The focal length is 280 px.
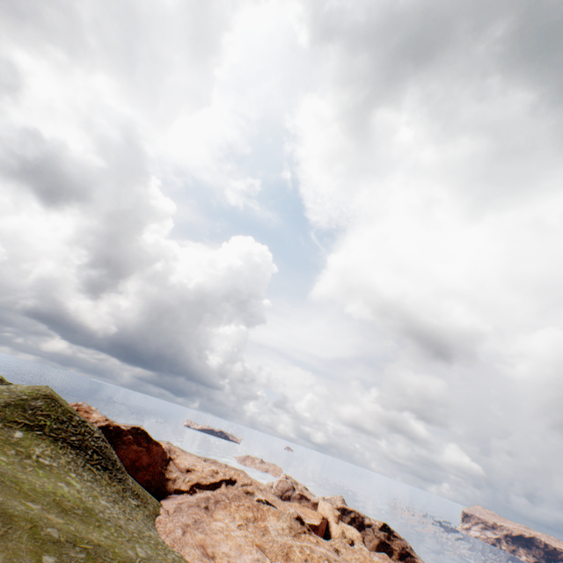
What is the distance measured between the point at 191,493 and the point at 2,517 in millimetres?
51757

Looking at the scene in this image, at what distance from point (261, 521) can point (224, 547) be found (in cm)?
1951

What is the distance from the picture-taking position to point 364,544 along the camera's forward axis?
69.8 metres

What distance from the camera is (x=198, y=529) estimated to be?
35375mm

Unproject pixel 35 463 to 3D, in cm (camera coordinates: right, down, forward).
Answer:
(-2401, 1774, 2748)

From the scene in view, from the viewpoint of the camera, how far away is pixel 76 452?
1314 inches

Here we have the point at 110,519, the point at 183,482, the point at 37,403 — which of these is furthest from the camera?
the point at 183,482

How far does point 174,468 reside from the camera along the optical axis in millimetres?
63469

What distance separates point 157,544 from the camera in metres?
27.4

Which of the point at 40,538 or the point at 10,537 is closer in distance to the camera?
the point at 10,537

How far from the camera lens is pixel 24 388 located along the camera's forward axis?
38.5m

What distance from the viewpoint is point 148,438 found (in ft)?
177

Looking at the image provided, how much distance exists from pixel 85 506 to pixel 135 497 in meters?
15.1

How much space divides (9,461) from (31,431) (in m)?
7.56

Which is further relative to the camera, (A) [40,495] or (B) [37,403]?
(B) [37,403]

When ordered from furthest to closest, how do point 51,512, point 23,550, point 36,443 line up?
point 36,443, point 51,512, point 23,550

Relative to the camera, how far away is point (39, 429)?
3216 centimetres

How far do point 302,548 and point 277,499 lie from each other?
1759 inches

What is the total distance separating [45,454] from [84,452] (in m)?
5.31

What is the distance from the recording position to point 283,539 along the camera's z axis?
44.5m

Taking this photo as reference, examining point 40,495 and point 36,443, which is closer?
point 40,495

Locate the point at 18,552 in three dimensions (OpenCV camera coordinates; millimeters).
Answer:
(-13526, 13979, 14500)

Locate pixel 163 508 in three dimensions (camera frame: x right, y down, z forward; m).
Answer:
(-17.04, 32.61, 40.53)
